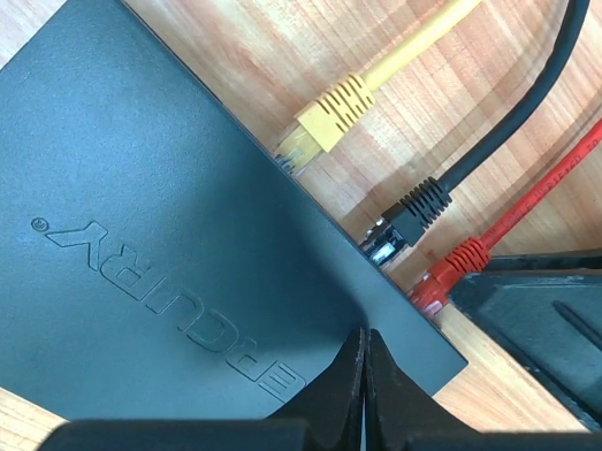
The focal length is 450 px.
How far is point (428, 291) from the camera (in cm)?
16.4
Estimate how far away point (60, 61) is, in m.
0.10
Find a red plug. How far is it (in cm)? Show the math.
Position in the image: (470, 255)
Opposite edges: (437, 261), (458, 282)
Size in the image = sqrt((458 - 437)**2 + (282 - 261)**2) = 30 px
Real size ~ 1.1 cm
Distance = focal length * real size / size in the image = 450 * 1.1 / 30 = 16.5 cm
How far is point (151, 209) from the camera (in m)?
0.12
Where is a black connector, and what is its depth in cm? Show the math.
Position in the image: (403, 223)
Opposite edges: (390, 207), (421, 238)
Size in the image = sqrt((421 - 390)**2 + (238 - 207)**2) = 44 px
Real size ~ 1.5 cm
Distance = focal length * real size / size in the image = 450 * 1.5 / 44 = 15.3 cm
